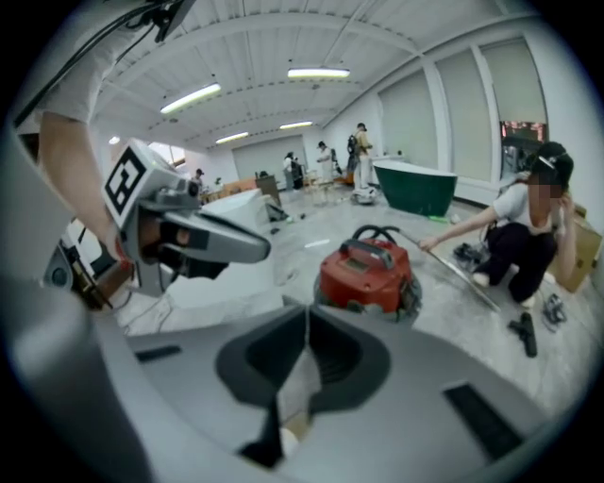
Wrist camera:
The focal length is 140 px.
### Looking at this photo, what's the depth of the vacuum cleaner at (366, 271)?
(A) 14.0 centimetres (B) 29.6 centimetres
(B) 29.6 centimetres

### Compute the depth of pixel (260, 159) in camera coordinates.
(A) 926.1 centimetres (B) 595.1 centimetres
(B) 595.1 centimetres

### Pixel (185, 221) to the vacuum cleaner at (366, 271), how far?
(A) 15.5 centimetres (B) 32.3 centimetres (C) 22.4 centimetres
(B) 32.3 centimetres

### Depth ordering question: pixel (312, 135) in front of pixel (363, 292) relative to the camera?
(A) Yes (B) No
(B) No

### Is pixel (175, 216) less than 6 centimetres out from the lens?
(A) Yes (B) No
(B) No

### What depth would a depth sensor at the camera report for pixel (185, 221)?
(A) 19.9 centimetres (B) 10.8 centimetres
(B) 10.8 centimetres

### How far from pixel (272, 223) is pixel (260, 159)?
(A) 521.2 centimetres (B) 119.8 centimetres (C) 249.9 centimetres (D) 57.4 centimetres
(A) 521.2 centimetres

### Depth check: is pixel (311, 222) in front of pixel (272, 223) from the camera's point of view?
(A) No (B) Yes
(B) Yes

